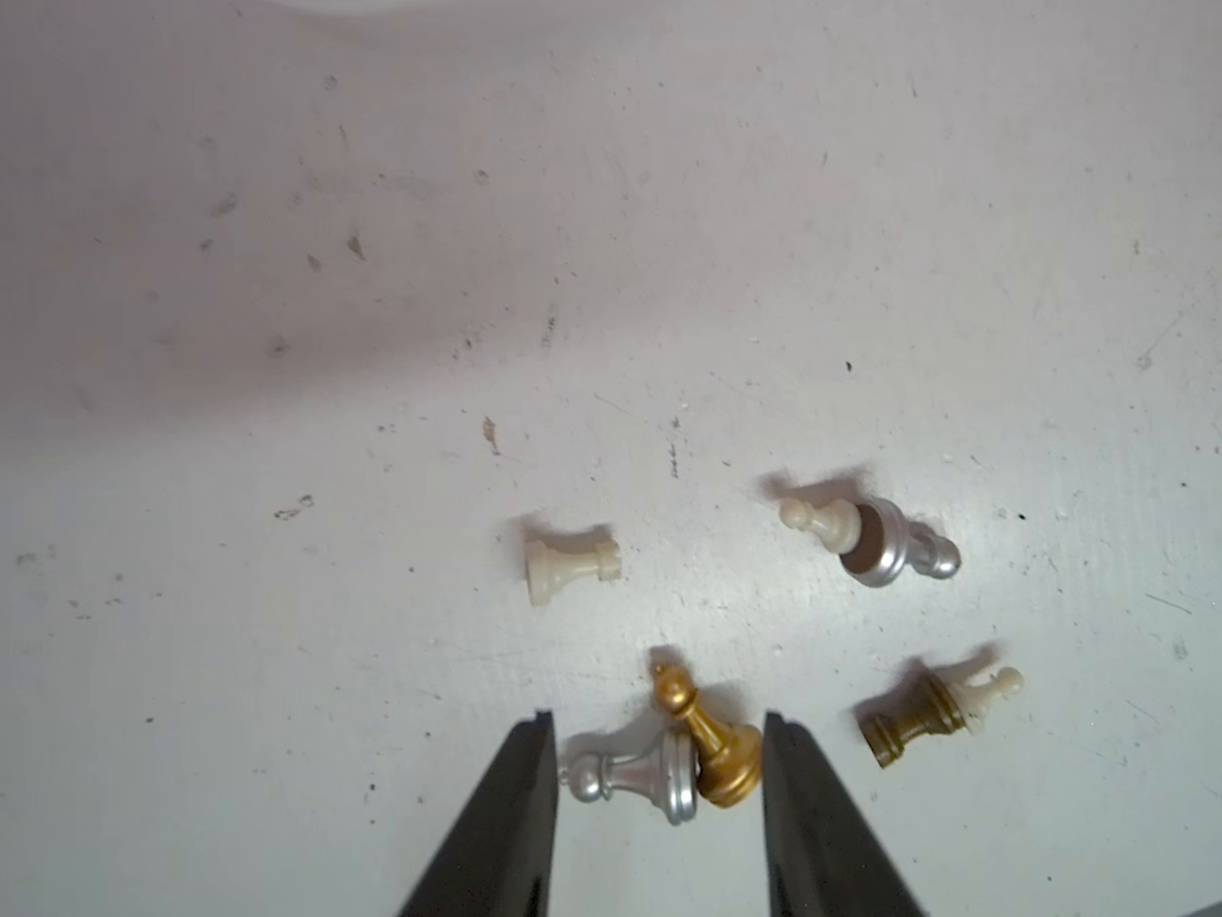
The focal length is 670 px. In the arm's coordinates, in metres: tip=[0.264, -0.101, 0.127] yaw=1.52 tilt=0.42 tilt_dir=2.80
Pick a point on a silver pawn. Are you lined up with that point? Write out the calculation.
Silver pawn: at (629, 771)
Where the gripper would land: (608, 534)
Error right in the image ≈ 0.006 m
Error up in the image ≈ -0.070 m
Image right, in the arm's axes = (cos(yaw), sin(yaw)) = (cos(1.52), sin(1.52)) = (0.051, 0.999)
Image up, in the arm's axes = (-sin(yaw), cos(yaw)) = (-0.999, 0.051)
Move = error right × image right + error up × image up = 0.006 × (0.051, 0.999) + (-0.070) × (-0.999, 0.051) = (0.070, 0.002) m
Goal = tip + move = (0.264, -0.101) + (0.070, 0.002) = (0.334, -0.099) m
Length of the move = √(0.070² + 0.002²) = 0.070 m
Lined up (within 0.02 m)? 0.070 ≥ 0.02, so no
